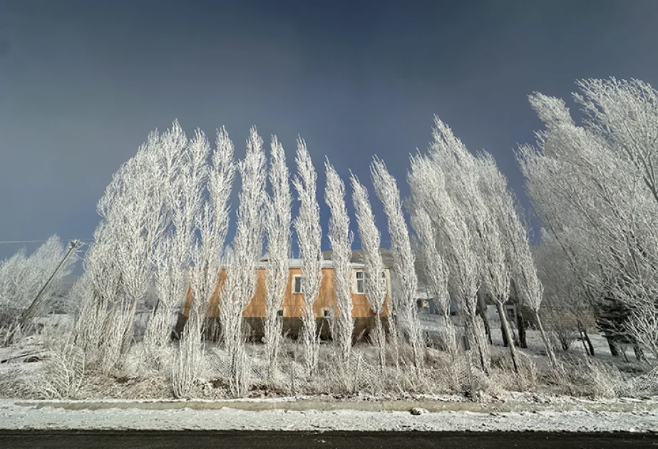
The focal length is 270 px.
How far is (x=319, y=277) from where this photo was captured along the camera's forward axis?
1023cm

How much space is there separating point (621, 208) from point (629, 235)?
35.8 inches

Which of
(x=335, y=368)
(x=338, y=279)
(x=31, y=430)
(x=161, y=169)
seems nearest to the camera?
(x=31, y=430)

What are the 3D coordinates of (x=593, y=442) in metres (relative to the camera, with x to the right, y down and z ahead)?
(4.67, 3.84, 4.73)

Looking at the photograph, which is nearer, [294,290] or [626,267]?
[626,267]

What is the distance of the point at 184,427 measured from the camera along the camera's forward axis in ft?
17.1

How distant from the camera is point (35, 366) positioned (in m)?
9.11

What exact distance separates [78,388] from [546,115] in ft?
66.1

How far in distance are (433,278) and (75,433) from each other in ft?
37.3

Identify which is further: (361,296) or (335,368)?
(361,296)

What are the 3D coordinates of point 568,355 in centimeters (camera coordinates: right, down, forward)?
(1092, 596, 1221)

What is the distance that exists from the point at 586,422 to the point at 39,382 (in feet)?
43.5

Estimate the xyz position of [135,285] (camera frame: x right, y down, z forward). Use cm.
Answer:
(-733, 231, 1016)

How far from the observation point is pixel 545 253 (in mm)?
17594

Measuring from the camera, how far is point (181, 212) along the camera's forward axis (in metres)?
11.4

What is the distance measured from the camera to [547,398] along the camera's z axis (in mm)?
7262

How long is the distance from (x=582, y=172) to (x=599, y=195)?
1.36 m

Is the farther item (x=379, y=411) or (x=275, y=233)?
(x=275, y=233)

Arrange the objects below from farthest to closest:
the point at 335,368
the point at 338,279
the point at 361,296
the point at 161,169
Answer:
the point at 361,296 → the point at 161,169 → the point at 338,279 → the point at 335,368

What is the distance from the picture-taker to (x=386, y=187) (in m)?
12.6

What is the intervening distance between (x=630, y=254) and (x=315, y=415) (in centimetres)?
1055

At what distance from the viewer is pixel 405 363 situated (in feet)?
31.1

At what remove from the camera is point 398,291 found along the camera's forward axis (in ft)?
36.6
